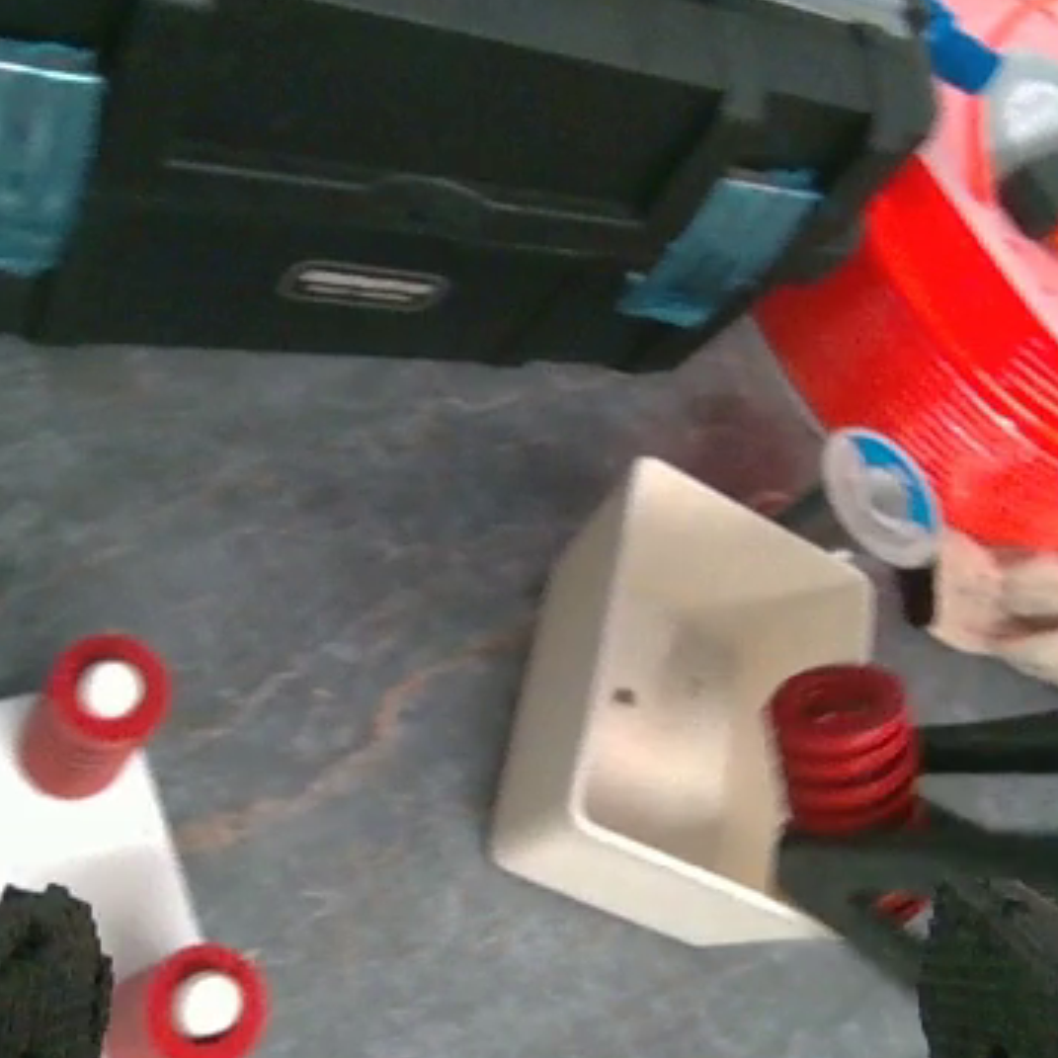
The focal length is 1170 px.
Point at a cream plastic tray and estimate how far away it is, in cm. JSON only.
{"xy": [668, 715], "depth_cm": 46.6}
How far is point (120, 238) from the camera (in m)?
0.344
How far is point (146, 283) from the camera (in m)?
0.372
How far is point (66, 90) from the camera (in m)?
0.278
